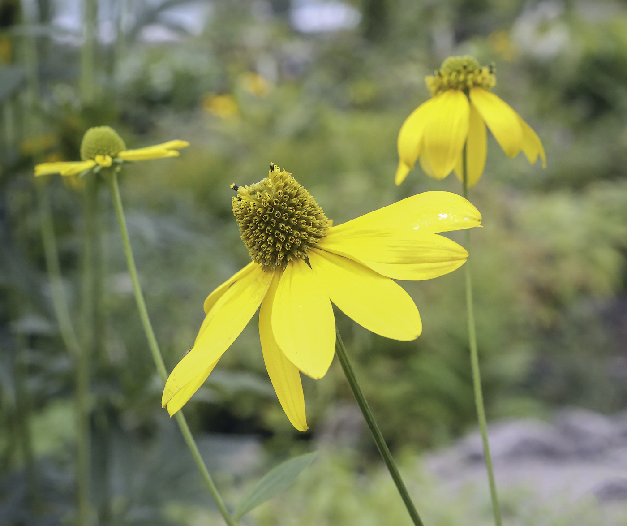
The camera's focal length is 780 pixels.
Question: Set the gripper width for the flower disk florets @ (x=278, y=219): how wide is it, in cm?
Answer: Maybe 2.1 cm.

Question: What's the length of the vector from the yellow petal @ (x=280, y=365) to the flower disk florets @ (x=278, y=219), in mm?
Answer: I'd say 42 mm.

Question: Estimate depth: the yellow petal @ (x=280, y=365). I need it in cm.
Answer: Approximately 18.0 cm.

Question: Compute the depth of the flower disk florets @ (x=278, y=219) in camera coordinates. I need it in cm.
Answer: About 20.3 cm.

